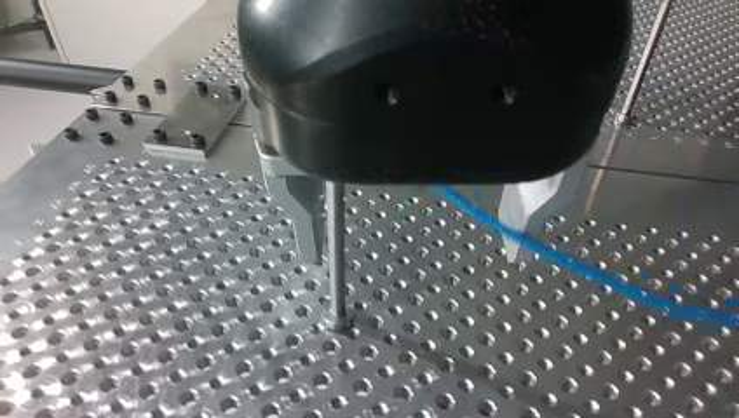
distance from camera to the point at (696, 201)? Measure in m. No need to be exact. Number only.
0.38
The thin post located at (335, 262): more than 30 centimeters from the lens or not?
No
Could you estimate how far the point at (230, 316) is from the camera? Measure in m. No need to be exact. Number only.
0.29
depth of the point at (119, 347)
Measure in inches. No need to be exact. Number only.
11
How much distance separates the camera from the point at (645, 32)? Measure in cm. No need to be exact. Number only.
61
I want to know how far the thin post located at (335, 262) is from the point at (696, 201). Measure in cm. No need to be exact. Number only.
28
